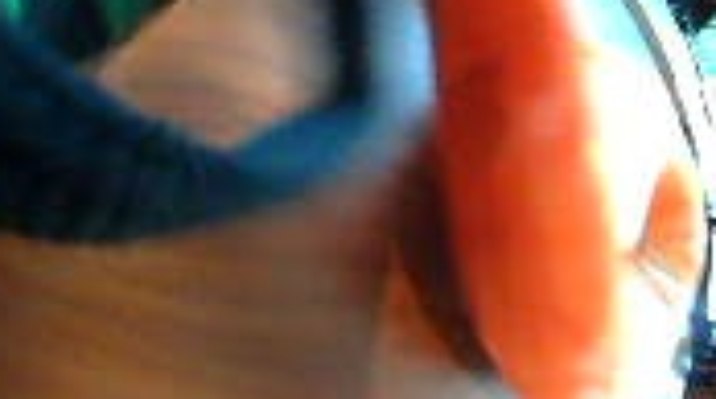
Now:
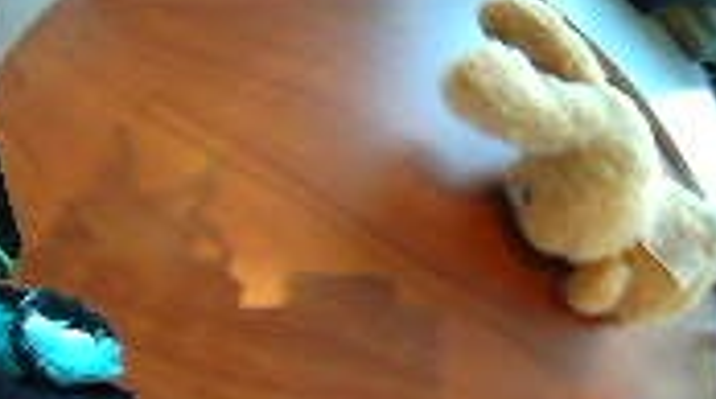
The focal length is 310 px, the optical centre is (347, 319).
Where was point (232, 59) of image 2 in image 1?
out of view
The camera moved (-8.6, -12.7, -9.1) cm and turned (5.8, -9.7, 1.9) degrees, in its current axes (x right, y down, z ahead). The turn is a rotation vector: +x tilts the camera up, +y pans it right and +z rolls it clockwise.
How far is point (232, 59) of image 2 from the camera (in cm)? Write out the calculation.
Same point in image 1: out of view, so can't triangulate
Depth by eye ≈ 12.3 cm
